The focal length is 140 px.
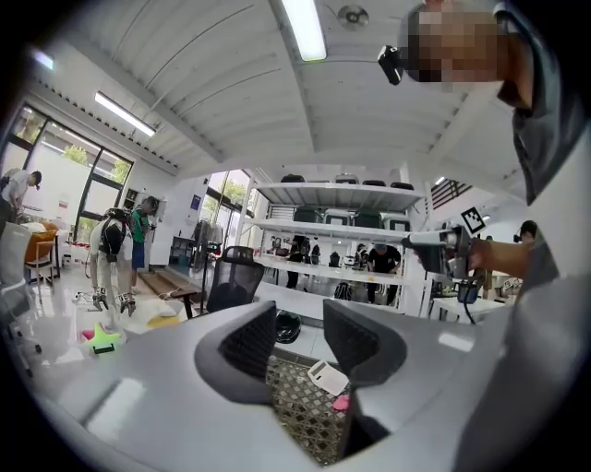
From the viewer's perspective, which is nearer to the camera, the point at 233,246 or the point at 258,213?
the point at 233,246

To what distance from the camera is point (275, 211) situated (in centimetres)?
224.9

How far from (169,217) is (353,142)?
4.535 meters

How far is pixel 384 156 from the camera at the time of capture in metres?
1.765

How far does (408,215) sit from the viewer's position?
5.048 feet

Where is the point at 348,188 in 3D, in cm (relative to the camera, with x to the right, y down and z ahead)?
(48.1, -44.1, 125.7)

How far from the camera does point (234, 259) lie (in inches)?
49.12

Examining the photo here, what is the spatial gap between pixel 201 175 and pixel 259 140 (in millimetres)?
1857

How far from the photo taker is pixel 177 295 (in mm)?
807

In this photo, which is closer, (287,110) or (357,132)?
(287,110)

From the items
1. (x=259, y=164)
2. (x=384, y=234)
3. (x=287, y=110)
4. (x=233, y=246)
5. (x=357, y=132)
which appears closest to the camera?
(x=384, y=234)

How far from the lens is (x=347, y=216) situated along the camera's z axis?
144.3cm

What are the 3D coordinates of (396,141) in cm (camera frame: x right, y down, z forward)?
(145.2, -137.9, 157.8)

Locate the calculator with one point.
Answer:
[325,375]

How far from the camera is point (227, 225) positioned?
571.3cm

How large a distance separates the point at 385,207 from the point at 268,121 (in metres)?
2.031

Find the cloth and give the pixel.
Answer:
(342, 404)

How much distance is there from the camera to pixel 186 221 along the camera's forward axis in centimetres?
351.3

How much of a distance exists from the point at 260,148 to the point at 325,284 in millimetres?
3748
